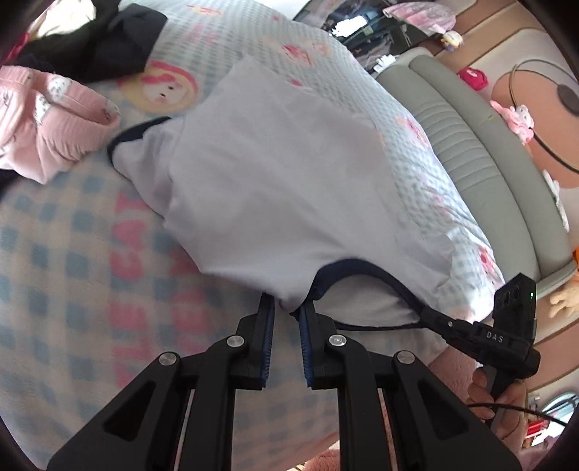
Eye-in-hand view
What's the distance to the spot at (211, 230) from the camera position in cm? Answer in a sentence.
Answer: In this image, the depth of the spot at (211, 230) is roughly 11.4 centimetres.
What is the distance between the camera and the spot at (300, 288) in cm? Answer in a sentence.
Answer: Measured from the camera, the spot at (300, 288) is 11.2 centimetres away.
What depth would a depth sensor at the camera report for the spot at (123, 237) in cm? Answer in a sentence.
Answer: From the lens, the spot at (123, 237) is about 11.0 centimetres away.
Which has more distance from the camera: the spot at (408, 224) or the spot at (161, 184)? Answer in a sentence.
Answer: Between the spot at (161, 184) and the spot at (408, 224), the one lying at greater depth is the spot at (408, 224).
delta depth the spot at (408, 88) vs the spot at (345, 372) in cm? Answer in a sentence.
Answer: From the viewpoint, the spot at (408, 88) is farther than the spot at (345, 372) by approximately 85.0 centimetres.
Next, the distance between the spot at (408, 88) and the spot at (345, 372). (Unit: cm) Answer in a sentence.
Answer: From the spot at (408, 88) to the spot at (345, 372) it is 143.2 centimetres.
